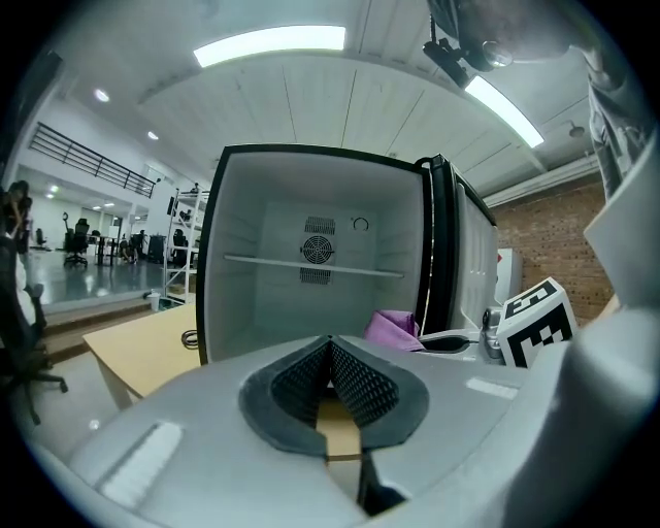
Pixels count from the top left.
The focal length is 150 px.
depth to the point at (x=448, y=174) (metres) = 0.209
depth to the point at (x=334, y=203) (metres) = 0.429
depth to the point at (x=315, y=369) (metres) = 0.086
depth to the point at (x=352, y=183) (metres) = 0.316
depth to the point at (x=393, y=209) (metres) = 0.355
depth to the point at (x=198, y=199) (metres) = 1.962
